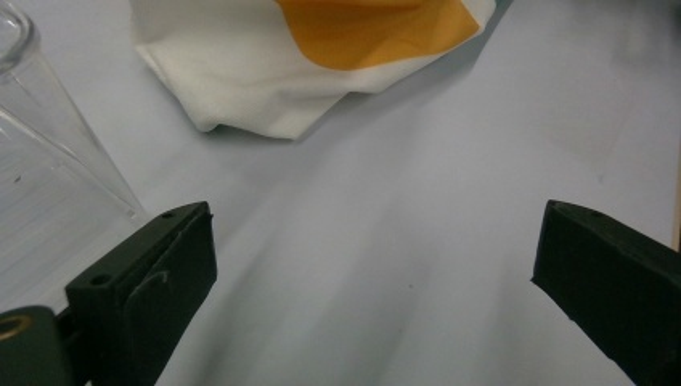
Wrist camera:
Query: Work out how far the spot at pixel (420, 61) is from the camera's viewpoint. I need it in cm.
Result: Its depth is about 16.9 centimetres.
Query: Work out how far the tray wall @ (48, 161) is from the camera's viewpoint. I need it in cm.
Result: Its depth is about 13.2 centimetres.
Query: Work out how far the spot at pixel (559, 145) is from the camera's viewpoint. I need it in cm.
Result: Its depth is about 18.2 centimetres.
Query: Work out how far the bag @ (265, 89) is from the camera's viewpoint. I need it in cm.
Result: Its depth is about 14.6 centimetres.
Query: Work out how far the spot at pixel (175, 227) is from the camera's viewpoint. I need it in cm.
Result: Its depth is about 7.5 centimetres.
Query: Work out how far the spot at pixel (437, 340) is from the camera's viewpoint. I need it in cm.
Result: Its depth is about 12.0 centimetres.
Query: Which is nearer to the camera, would you say: the spot at pixel (90, 119) or the spot at pixel (550, 123)?
Result: I'd say the spot at pixel (90, 119).
